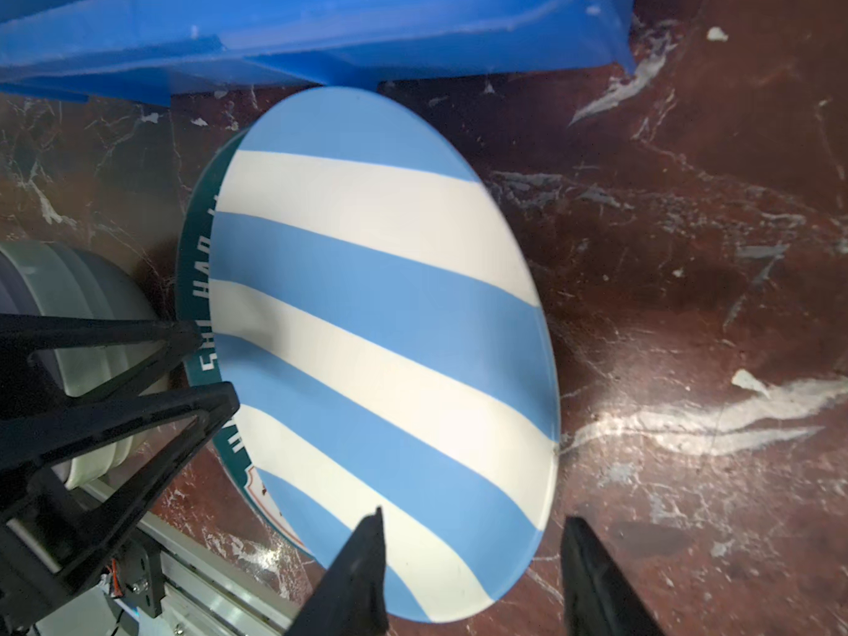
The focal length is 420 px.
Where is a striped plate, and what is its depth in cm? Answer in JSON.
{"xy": [377, 319], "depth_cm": 16.1}
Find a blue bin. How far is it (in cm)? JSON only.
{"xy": [72, 15], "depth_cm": 10.9}
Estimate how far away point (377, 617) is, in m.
0.09
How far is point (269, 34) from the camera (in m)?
0.09
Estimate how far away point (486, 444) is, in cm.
13.9
